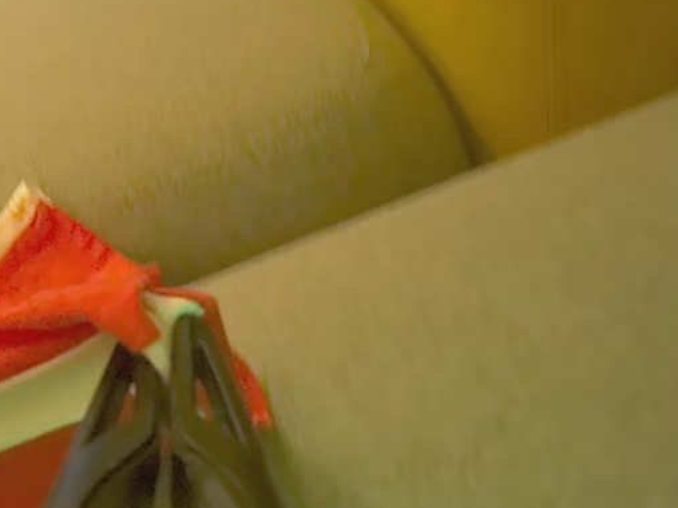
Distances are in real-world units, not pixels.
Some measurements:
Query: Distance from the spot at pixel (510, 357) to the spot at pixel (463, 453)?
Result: Around 3.0 cm
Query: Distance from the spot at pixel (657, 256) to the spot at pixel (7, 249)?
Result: Around 28.5 cm
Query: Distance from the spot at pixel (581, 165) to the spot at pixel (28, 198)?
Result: Around 26.6 cm
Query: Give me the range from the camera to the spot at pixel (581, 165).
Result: Around 23.4 cm
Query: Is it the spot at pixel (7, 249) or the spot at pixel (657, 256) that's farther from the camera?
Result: The spot at pixel (7, 249)
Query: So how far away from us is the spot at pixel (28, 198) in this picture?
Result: Around 34.2 cm
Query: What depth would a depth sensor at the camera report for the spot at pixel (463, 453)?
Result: Around 16.1 cm
